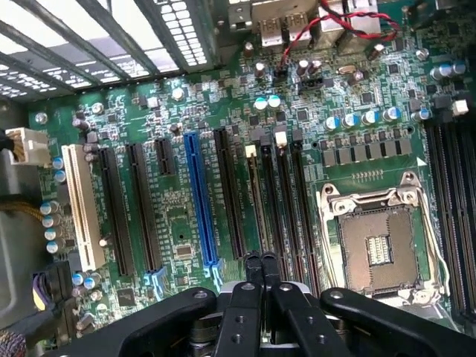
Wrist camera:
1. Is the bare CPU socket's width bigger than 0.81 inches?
yes
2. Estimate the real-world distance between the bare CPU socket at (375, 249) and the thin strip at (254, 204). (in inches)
Around 4 inches, point to point.
